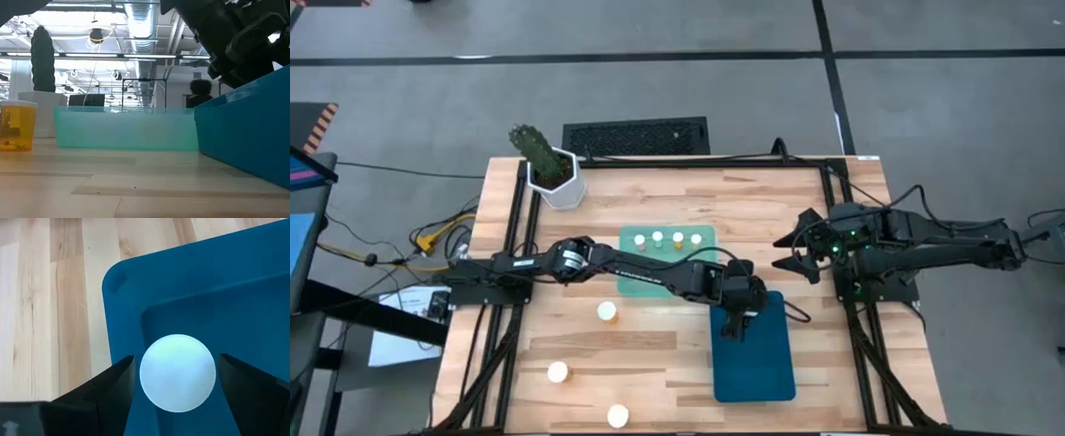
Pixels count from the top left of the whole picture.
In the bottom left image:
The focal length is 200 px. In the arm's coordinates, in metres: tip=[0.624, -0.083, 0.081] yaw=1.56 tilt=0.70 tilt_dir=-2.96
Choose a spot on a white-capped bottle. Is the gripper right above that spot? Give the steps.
White-capped bottle: pixel (177, 372)
Where the gripper would land: (176, 364)
Offset right in the image ≈ 0.000 m
Offset up in the image ≈ -0.005 m
Image right, in the arm's axes = (cos(yaw), sin(yaw)) = (cos(1.56), sin(1.56)) = (0.011, 1.000)
Image up, in the arm's axes = (-sin(yaw), cos(yaw)) = (-1.000, 0.011)
Move = offset right × image right + offset up × image up = 0.000 × (0.011, 1.000) + (-0.005) × (-1.000, 0.011) = (0.005, 0.000) m
Goal = tip + move = (0.624, -0.083) + (0.005, 0.000) = (0.629, -0.083) m
Distance to move = √(0.005² + 0.000²) = 0.005 m
Lined up (within 0.02 m)? 0.005 < 0.02, so yes
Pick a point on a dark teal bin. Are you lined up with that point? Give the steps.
Dark teal bin: pixel (252, 297)
Where the gripper would land: (176, 364)
Offset right in the image ≈ 0.072 m
Offset up in the image ≈ 0.074 m
Image right, in the arm's axes = (cos(yaw), sin(yaw)) = (cos(1.56), sin(1.56)) = (0.011, 1.000)
Image up, in the arm's axes = (-sin(yaw), cos(yaw)) = (-1.000, 0.011)
Move = offset right × image right + offset up × image up = 0.072 × (0.011, 1.000) + 0.074 × (-1.000, 0.011) = (-0.073, 0.073) m
Goal = tip + move = (0.624, -0.083) + (-0.073, 0.073) = (0.551, -0.010) m
Distance to move = √((-0.073)² + 0.073²) = 0.103 m
Lined up (within 0.02 m)? 0.103 ≥ 0.02, so no
